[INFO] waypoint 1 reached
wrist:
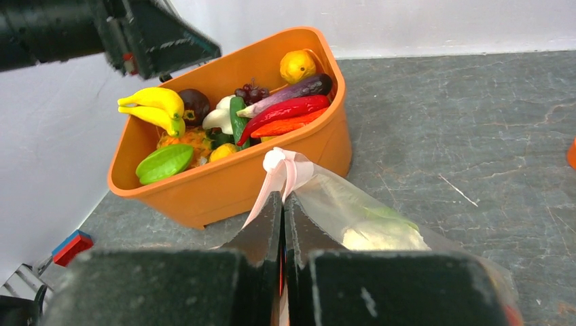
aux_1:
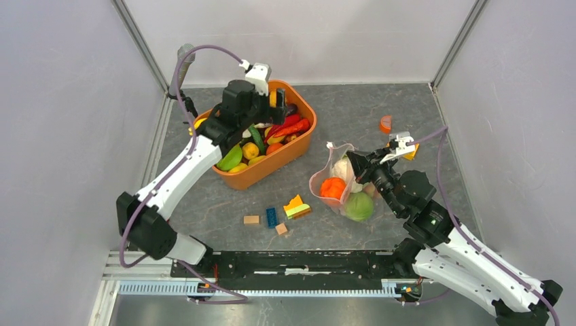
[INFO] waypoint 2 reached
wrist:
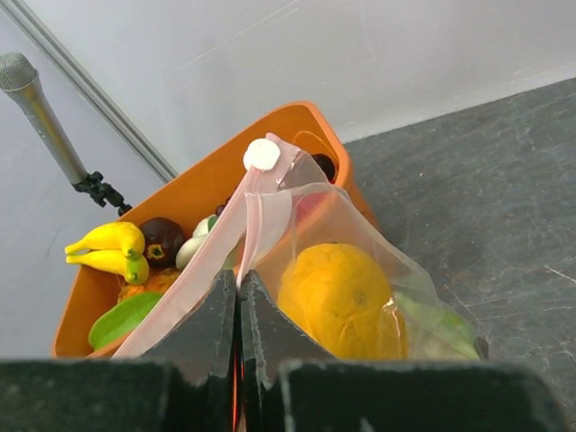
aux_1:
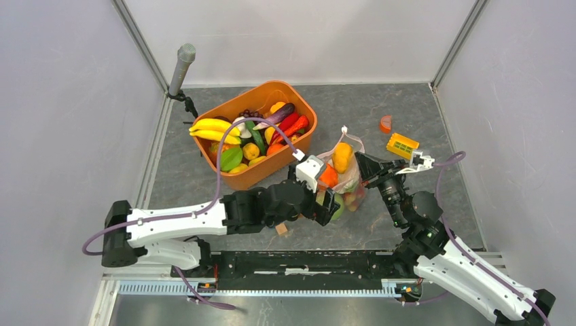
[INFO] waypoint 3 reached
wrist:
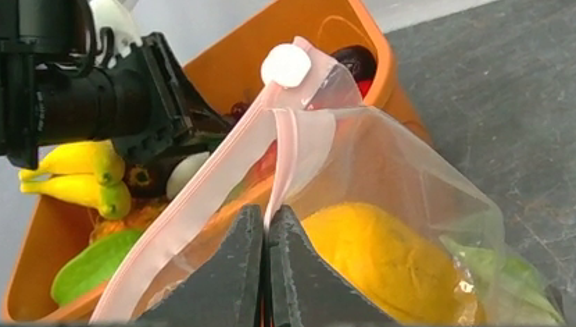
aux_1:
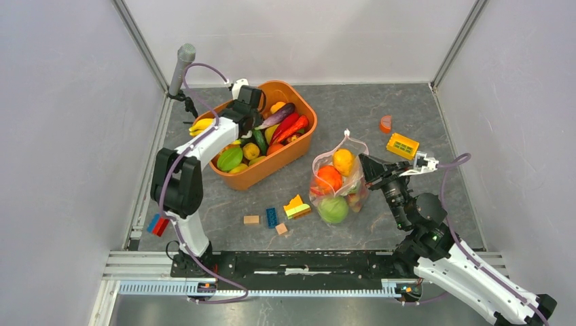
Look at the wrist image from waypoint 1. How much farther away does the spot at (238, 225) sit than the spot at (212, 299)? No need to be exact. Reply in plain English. The extra depth of the spot at (238, 225) over the spot at (212, 299) is 48 centimeters.
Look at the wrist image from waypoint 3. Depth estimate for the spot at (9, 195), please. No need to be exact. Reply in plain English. Relative to the camera, the spot at (9, 195) sits at a depth of 86 centimeters.
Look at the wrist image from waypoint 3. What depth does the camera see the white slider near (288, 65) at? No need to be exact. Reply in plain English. The depth at the white slider near (288, 65) is 20 centimeters.
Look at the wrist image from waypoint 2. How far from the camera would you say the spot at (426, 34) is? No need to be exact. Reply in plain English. In camera coordinates, the spot at (426, 34) has a depth of 64 centimeters.
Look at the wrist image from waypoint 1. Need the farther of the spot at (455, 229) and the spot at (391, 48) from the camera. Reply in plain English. Of the spot at (455, 229) and the spot at (391, 48), the more remote from the camera is the spot at (391, 48).
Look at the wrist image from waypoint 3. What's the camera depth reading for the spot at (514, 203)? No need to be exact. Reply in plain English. Measured from the camera, the spot at (514, 203) is 48 centimeters away.
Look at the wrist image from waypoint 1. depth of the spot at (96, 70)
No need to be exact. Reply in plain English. The range from the camera to the spot at (96, 70) is 73 centimeters.
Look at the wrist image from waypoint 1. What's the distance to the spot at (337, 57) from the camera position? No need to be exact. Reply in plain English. The distance between the camera and the spot at (337, 57) comes out to 71 centimeters.
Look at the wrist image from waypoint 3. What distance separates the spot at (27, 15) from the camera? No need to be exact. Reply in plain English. The spot at (27, 15) sits 40 centimeters from the camera.
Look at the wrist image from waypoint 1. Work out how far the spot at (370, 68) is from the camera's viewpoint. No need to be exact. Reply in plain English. The distance from the camera to the spot at (370, 68) is 65 centimeters.
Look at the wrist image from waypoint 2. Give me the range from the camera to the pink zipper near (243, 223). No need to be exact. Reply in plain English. From the lens, the pink zipper near (243, 223) is about 20 centimeters away.
